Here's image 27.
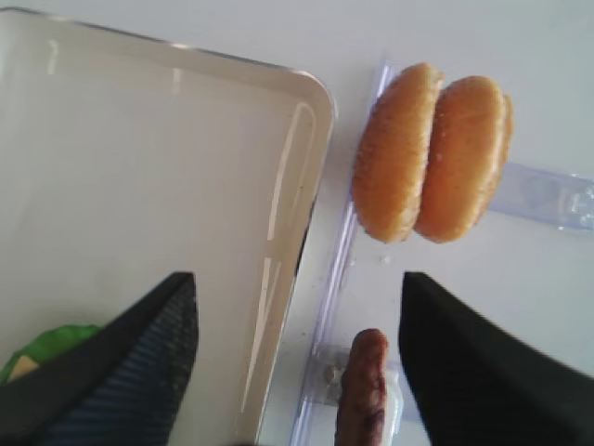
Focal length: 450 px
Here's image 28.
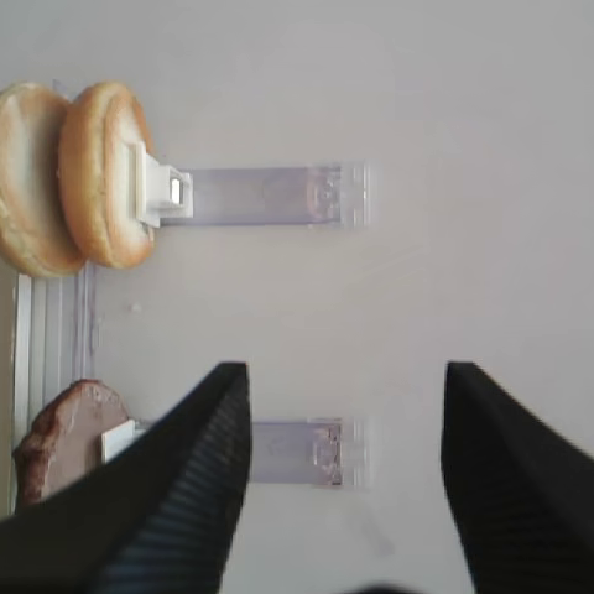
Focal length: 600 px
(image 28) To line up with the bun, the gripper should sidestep left.
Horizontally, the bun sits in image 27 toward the right.
